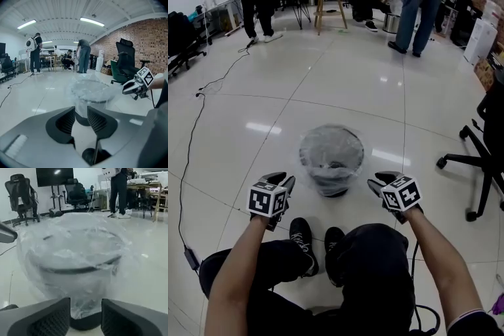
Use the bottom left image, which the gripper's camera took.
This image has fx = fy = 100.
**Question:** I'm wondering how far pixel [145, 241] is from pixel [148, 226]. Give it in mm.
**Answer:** 678 mm.

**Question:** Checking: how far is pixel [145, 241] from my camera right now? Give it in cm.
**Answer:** 91.5 cm.

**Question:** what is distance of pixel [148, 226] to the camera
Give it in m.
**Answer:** 1.396 m.

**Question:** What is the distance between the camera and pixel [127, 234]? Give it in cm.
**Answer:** 109.9 cm.

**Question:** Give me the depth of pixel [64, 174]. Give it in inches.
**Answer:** 115.0 in.

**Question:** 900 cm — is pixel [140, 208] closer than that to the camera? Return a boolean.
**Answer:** True

